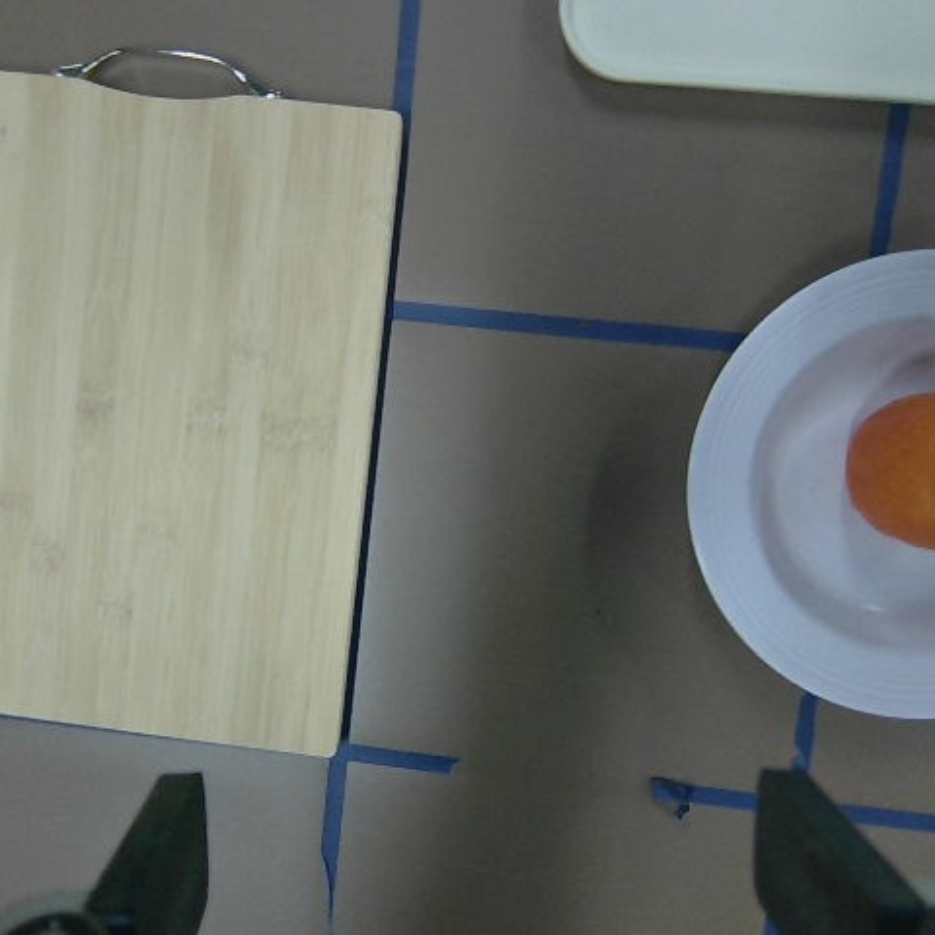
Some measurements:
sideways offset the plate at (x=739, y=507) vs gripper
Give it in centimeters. 14.7 centimeters right.
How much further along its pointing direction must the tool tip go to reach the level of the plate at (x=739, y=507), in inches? 11.0 inches.
